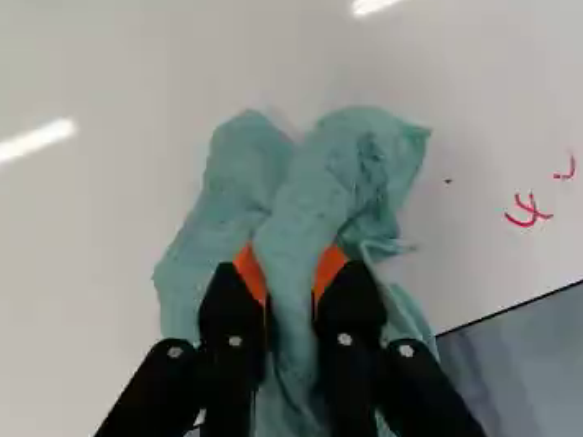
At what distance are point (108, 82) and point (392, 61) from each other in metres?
0.210

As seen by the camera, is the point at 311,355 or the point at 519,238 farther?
the point at 519,238

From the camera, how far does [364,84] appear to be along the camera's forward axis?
0.273m

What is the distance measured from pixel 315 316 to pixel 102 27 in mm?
281

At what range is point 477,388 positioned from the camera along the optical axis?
1049 millimetres

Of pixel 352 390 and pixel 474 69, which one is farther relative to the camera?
pixel 474 69

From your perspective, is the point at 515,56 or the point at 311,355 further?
the point at 515,56

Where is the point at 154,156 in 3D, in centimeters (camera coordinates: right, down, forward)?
(-10.1, -4.6, 28.4)

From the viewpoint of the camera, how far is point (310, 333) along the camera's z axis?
0.127 meters

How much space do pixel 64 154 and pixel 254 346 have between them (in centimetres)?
24.6

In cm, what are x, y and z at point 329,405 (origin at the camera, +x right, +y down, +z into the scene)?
(1.0, 5.1, 11.4)

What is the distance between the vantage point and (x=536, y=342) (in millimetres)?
1032

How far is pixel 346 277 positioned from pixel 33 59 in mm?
302

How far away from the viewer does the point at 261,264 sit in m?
0.139

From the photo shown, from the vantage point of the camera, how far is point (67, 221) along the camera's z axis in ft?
0.951

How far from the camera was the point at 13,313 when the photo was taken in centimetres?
29.4

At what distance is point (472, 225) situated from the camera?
27.1 cm

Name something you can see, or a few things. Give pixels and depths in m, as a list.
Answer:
- towel [320, 184]: 0.146 m
